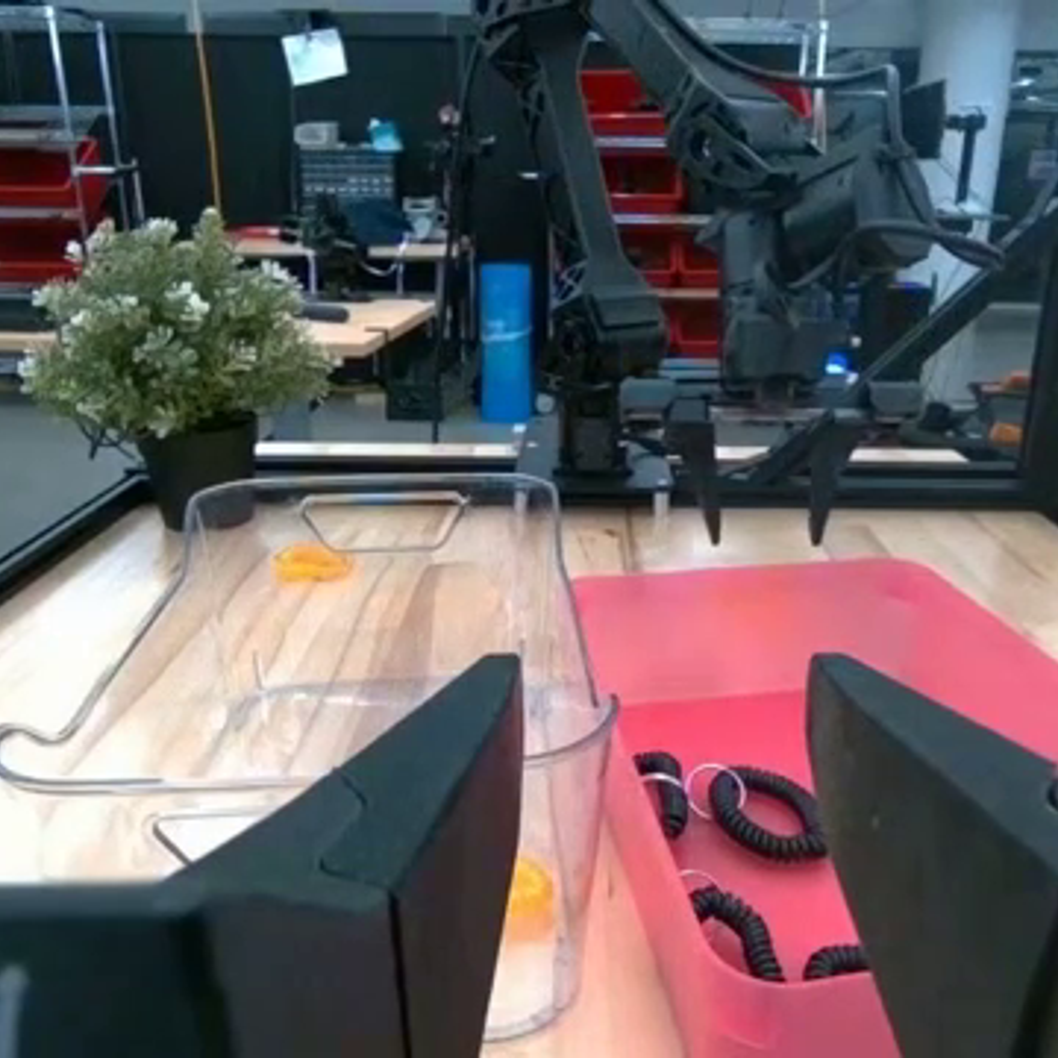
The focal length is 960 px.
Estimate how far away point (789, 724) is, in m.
0.462
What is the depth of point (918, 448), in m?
0.848
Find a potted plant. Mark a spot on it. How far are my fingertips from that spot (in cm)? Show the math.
Where the fingertips would meet: pixel (672, 704), depth ~ 11.0 cm
Potted plant: pixel (180, 354), depth ~ 62.7 cm
Forward = object depth - fingertip depth = 62.7 - 11.0 = 51.7 cm
Right of the fingertips ~ -27.7 cm
Down from the fingertips ~ -14.1 cm
Distance = sqrt(forward**2 + right**2 + down**2) = sqrt(51.7**2 + (-27.7)**2 + (-14.1)**2) = 60.3 cm
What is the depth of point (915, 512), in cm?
76.7
